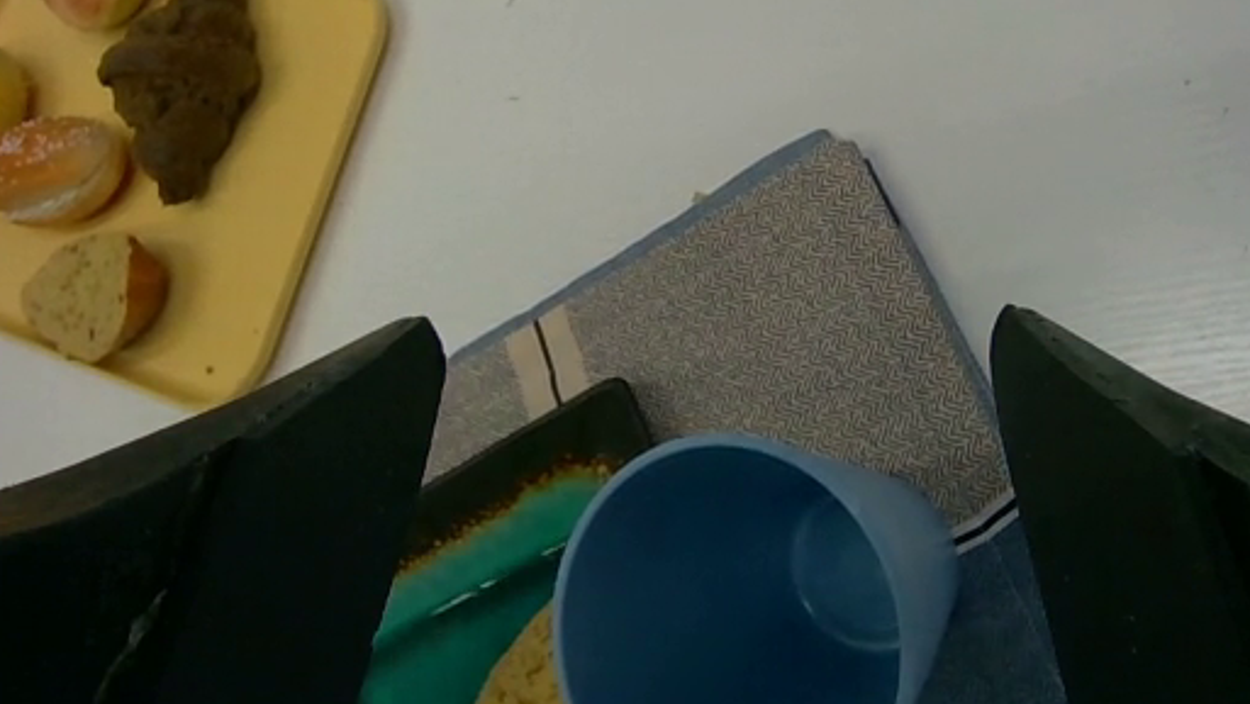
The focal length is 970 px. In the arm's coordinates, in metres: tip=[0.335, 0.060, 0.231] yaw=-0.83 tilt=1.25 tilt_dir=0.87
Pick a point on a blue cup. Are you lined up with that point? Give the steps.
Blue cup: pixel (756, 593)
Spot straight below the gripper: (936, 456)
Offset right in the picture ≈ -0.056 m
Offset up in the picture ≈ -0.042 m
Picture right, in the arm's axes = (cos(yaw), sin(yaw)) = (cos(-0.83), sin(-0.83)) = (0.675, -0.738)
Picture up, in the arm's axes = (-sin(yaw), cos(yaw)) = (0.738, 0.675)
Move = offset right × picture right + offset up × picture up = -0.056 × (0.675, -0.738) + (-0.042) × (0.738, 0.675) = (-0.069, 0.013) m
New position = tip + move = (0.335, 0.060) + (-0.069, 0.013) = (0.266, 0.073) m
Distance to move = √((-0.069)² + 0.013²) = 0.070 m
Lined up (within 0.02 m)? 0.070 ≥ 0.02, so no
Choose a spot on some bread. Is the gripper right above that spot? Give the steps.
Bread: pixel (101, 288)
Spot straight below the gripper: (936, 456)
Offset right in the picture ≈ -0.380 m
Offset up in the picture ≈ 0.089 m
Picture right, in the arm's axes = (cos(yaw), sin(yaw)) = (cos(-0.83), sin(-0.83)) = (0.675, -0.738)
Picture up, in the arm's axes = (-sin(yaw), cos(yaw)) = (0.738, 0.675)
Move = offset right × picture right + offset up × picture up = -0.380 × (0.675, -0.738) + 0.089 × (0.738, 0.675) = (-0.191, 0.341) m
New position = tip + move = (0.335, 0.060) + (-0.191, 0.341) = (0.144, 0.401) m
Distance to move = √((-0.191)² + 0.341²) = 0.391 m
Lined up (within 0.02 m)? 0.391 ≥ 0.02, so no
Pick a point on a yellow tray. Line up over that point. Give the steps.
Yellow tray: pixel (237, 247)
Spot straight below the gripper: (936, 456)
Offset right in the picture ≈ -0.327 m
Offset up in the picture ≈ 0.111 m
Picture right, in the arm's axes = (cos(yaw), sin(yaw)) = (cos(-0.83), sin(-0.83)) = (0.675, -0.738)
Picture up, in the arm's axes = (-sin(yaw), cos(yaw)) = (0.738, 0.675)
Move = offset right × picture right + offset up × picture up = -0.327 × (0.675, -0.738) + 0.111 × (0.738, 0.675) = (-0.139, 0.316) m
New position = tip + move = (0.335, 0.060) + (-0.139, 0.316) = (0.196, 0.376) m
Distance to move = √((-0.139)² + 0.316²) = 0.345 m
Lined up before moving (within 0.02 m)? 0.345 ≥ 0.02, so no
